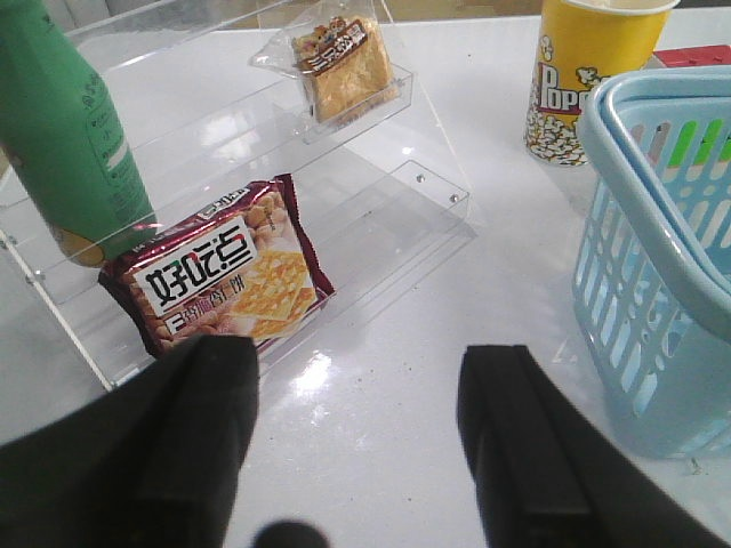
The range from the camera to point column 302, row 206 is 0.575 m.
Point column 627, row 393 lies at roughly 0.390 m from the camera.
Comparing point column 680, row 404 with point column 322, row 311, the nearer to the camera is point column 680, row 404.
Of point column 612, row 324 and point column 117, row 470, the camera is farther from point column 612, row 324.
